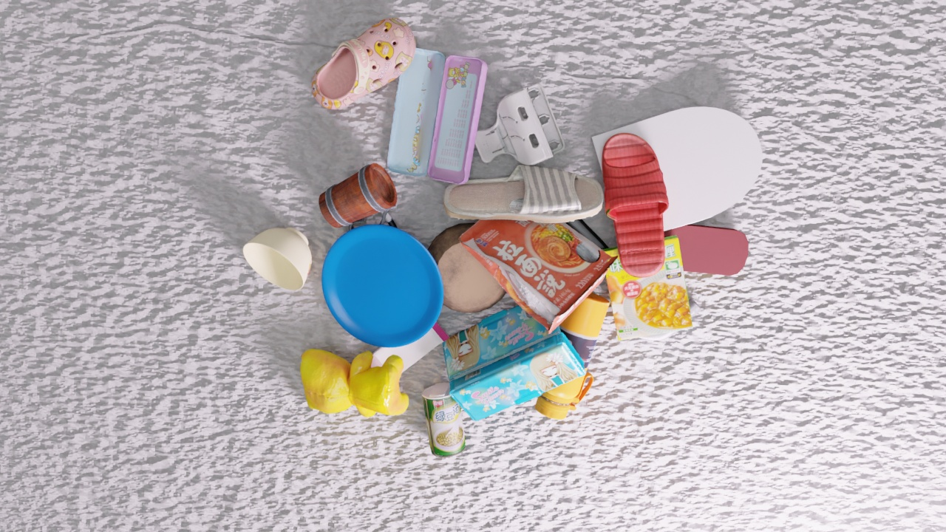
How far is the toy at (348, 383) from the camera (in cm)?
120.8
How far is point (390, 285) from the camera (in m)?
1.173
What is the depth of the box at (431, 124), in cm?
115.3
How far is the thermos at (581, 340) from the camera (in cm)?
122.2
